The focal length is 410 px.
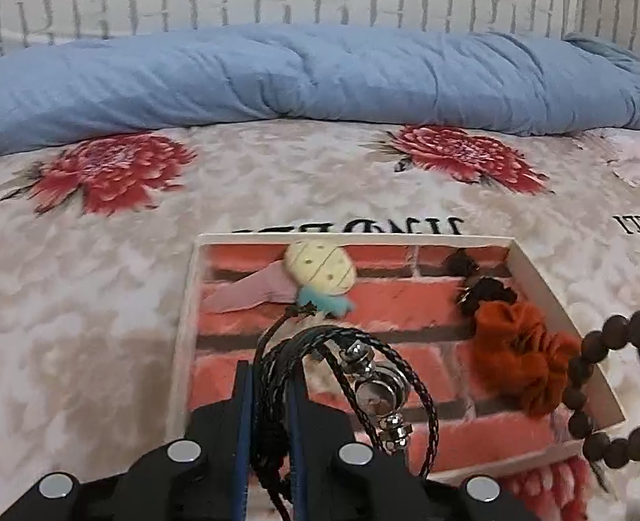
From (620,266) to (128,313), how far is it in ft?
1.906

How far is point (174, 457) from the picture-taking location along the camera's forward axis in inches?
2.71

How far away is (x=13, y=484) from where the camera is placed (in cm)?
18.5

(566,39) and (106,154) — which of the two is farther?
(566,39)

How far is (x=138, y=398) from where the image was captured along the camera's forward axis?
0.261 meters

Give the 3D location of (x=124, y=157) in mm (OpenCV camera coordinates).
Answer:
(-295, -161, 568)

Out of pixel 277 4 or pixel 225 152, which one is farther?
pixel 277 4

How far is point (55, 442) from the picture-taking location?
217 millimetres

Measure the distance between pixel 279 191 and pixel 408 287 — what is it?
214 millimetres

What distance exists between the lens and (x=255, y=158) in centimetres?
58.4

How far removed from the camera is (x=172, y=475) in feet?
0.210

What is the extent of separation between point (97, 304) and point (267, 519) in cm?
23.6

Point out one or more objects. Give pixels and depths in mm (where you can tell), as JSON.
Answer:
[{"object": "rolled blue duvet", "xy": [269, 80], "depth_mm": 663}, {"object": "black braided cord bracelet", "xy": [363, 388]}, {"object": "white tray", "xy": [186, 341], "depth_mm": 278}]

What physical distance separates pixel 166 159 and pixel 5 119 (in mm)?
346

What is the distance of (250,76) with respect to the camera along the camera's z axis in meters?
0.653

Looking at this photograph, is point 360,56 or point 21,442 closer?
point 21,442

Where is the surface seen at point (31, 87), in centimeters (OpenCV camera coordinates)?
(-51.6, -32.7, 57.4)

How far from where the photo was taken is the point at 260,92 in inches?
26.37
